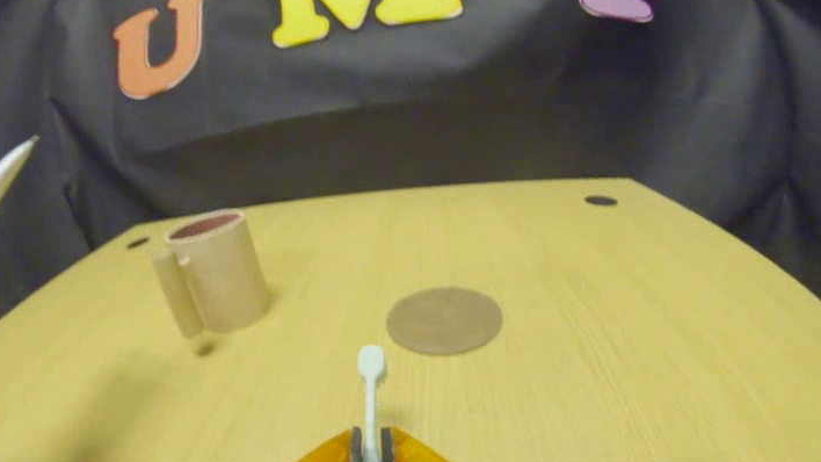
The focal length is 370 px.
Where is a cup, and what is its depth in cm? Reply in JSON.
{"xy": [208, 269], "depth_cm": 28.7}
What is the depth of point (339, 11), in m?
0.52
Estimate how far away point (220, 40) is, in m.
0.58
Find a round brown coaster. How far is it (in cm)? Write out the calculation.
Position in the image: (445, 322)
Edge pixels: (386, 321), (501, 321)
Size in the image = 501 - 386 = 115 px
Physical size ≈ 9.4 cm
Distance = focal length × physical size / size in the image = 370 × 9.4 / 115 = 30.2 cm
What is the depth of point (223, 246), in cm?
28.9
